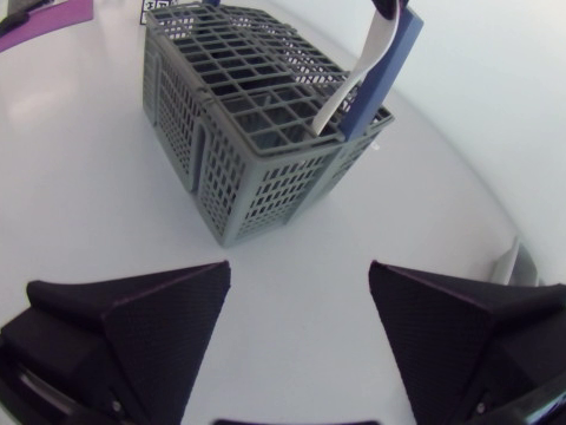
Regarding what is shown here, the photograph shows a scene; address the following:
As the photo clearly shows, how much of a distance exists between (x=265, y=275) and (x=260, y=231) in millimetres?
40

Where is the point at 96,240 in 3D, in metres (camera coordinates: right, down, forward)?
(-0.159, 0.025, 0.187)

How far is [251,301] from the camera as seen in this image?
0.690 ft

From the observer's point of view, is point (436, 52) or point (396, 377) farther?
point (436, 52)

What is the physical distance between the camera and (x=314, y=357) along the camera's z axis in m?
0.200

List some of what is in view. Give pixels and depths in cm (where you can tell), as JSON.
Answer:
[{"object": "white utensil", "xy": [357, 72]}, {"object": "blue handle", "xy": [392, 65], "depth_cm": 12.5}]

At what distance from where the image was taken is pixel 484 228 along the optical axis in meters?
0.395

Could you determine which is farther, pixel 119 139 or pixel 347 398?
pixel 119 139

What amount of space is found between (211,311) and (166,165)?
7.68 inches

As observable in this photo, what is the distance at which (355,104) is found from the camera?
0.486 feet

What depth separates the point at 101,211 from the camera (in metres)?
0.200

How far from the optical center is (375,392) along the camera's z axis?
0.637 ft

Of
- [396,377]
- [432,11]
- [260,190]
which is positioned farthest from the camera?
[432,11]

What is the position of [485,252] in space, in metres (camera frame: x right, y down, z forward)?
(0.341, 0.073, 0.359)

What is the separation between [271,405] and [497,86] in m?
0.656

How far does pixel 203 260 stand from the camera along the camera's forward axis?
0.214 meters

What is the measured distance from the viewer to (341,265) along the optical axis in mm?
257

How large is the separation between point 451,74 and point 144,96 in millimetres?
592
